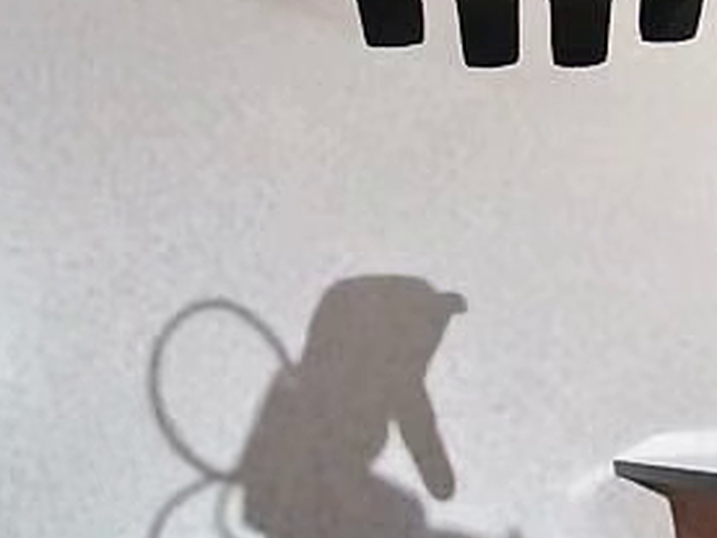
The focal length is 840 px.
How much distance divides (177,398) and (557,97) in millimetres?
403

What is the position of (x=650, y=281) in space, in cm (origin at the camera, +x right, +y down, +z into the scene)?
(25.0, 1.5, 70.6)

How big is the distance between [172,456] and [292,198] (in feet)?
0.671

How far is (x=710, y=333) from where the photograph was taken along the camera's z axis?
694mm

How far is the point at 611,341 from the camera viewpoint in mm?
688

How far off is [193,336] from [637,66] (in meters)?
0.465

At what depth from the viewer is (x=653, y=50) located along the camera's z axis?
0.782 meters

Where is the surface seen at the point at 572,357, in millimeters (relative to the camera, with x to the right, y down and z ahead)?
(172, 72, 682)

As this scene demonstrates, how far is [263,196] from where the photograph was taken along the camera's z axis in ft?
2.342

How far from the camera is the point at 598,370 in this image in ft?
2.230

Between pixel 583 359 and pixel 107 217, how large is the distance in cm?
38.6

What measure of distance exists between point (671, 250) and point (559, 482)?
0.718 ft

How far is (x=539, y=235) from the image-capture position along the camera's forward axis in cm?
71.5

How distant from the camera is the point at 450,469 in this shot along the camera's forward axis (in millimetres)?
652

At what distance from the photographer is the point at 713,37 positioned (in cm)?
79.1

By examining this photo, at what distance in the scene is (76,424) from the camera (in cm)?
65.2

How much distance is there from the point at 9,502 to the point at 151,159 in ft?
0.832

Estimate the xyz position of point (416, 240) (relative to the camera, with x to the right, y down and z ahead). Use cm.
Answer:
(4.9, -2.3, 70.8)
